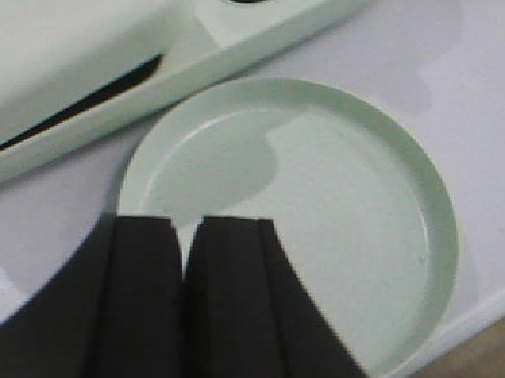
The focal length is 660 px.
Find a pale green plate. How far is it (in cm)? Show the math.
Position in the image: (295, 212)
Endpoints: (172, 110), (451, 294)
Span in pixels = sqrt((451 - 172)^2 + (294 - 110)^2) = 334 px
Physical span: about 18.1 cm
Depth = focal length * physical span / span in pixels = 660 * 18.1 / 334 = 35.8 cm
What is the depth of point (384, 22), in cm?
46.1
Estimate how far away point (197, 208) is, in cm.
38.1
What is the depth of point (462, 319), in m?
0.351
